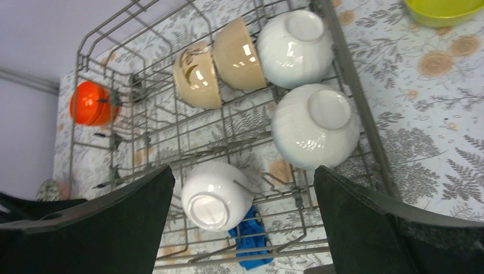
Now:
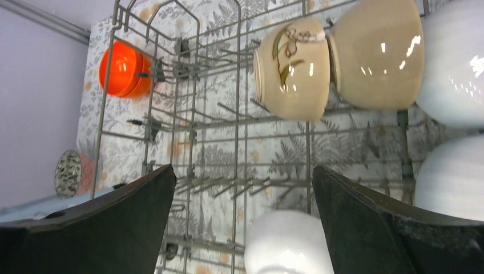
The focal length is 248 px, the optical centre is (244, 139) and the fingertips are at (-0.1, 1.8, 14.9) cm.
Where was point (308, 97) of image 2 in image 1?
[209, 88]
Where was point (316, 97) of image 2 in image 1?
[212, 87]
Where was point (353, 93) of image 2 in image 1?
[232, 79]
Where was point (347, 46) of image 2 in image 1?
[222, 53]
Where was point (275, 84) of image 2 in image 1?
[185, 83]
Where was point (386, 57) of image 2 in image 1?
[243, 55]
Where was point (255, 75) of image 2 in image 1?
[175, 81]
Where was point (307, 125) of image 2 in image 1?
[223, 112]
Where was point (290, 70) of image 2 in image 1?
[190, 72]
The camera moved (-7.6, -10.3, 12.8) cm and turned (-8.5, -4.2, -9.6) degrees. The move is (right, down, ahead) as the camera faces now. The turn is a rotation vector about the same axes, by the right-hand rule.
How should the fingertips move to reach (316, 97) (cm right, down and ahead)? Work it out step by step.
Match in image 1: (212, 87)
Lens distortion: small
Corrected for the turn = (212, 87) rotated by (8.5, 4.2, 9.6) degrees = (242, 44)
Parallax in x = 242 − 316 = -74 px
Pixels from centre = 242 − 244 = -2 px
Depth = (focal length × move right − pixels from centre × move ahead) ÷ parallax = (248 × (-7.6) − (-2) × 12.8) ÷ (-74) = (-1884.8 − (-25.6)) ÷ (-74) = -1859.2 ÷ (-74) = 25.1 cm
Right of the camera = (x − centre x) × depth ÷ focal length = (316 − 244) × 25.1 ÷ 248 = 7.3 cm
Down from the camera = (y − centre y) × depth ÷ focal length = (97 − 139) × 25.1 ÷ 248 = -4.3 cm
From the fingertips = (right, down, depth) − fingertips = (7.3, -4.3, 25.1) − (-0.1, 1.8, 14.9) = (7.4, -6.1, 10.2) cm
Between the fingers? no
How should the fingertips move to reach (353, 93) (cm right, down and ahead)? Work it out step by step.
Match in image 1: (232, 79)
Lens distortion: small
Corrected for the turn = (232, 79) rotated by (8.5, 4.2, 9.6) degrees = (264, 39)
Parallax in x = 264 − 353 = -89 px
Pixels from centre = 264 − 244 = 20 px
Depth = (focal length × move right − pixels from centre × move ahead) ÷ parallax = (248 × (-7.6) − 20 × 12.8) ÷ (-89) = (-1884.8 − 256) ÷ (-89) = -2140.8 ÷ (-89) = 24.1 cm
Right of the camera = (x − centre x) × depth ÷ focal length = (353 − 244) × 24.1 ÷ 248 = 10.6 cm
Down from the camera = (y − centre y) × depth ÷ focal length = (93 − 139) × 24.1 ÷ 248 = -4.5 cm
From the fingertips = (right, down, depth) − fingertips = (10.6, -4.5, 24.1) − (-0.1, 1.8, 14.9) = (10.7, -6.3, 9.2) cm
Between the fingers? no
